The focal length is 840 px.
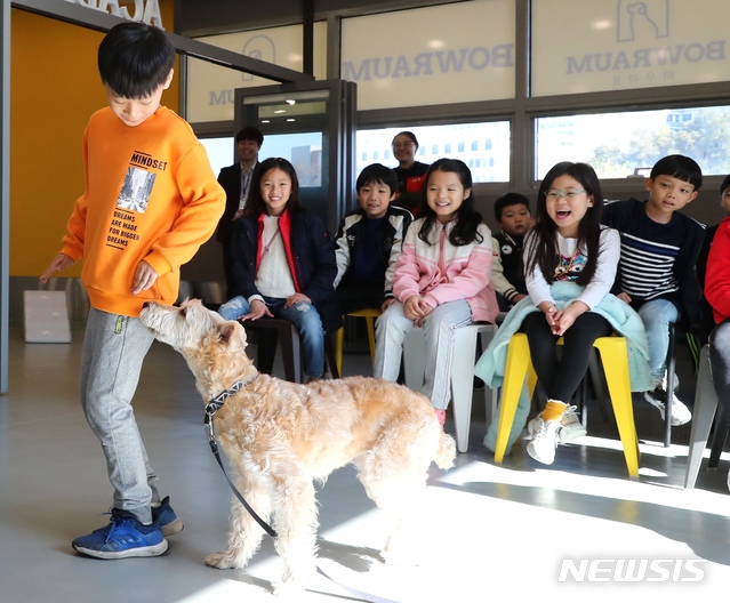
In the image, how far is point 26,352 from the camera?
6840mm

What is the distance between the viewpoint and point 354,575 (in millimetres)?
2172

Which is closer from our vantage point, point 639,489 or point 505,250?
point 639,489

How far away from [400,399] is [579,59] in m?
5.05

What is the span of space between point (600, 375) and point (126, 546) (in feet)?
9.68

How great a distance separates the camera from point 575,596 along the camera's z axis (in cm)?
205

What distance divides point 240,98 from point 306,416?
6.00 meters

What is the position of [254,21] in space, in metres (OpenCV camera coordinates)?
(-1.05, -2.65, 7.91)

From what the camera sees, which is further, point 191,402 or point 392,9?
point 392,9

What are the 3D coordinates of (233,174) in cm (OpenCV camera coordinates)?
(-104, -101, 664)

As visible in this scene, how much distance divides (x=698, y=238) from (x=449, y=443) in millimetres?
1998

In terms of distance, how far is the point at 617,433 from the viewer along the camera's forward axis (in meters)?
4.06

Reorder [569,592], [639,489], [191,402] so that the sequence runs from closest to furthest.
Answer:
[569,592]
[639,489]
[191,402]

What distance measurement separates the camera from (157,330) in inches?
83.8

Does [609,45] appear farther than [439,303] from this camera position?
Yes

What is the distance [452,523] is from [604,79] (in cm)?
483

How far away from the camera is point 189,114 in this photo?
27.5 feet

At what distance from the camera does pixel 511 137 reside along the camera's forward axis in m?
6.86

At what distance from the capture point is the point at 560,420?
326 centimetres

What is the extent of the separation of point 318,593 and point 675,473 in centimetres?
181

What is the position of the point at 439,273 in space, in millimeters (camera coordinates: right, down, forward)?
(342, -129, 3861)

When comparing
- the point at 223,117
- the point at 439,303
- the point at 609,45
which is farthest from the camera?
the point at 223,117

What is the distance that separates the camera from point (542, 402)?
4348 millimetres
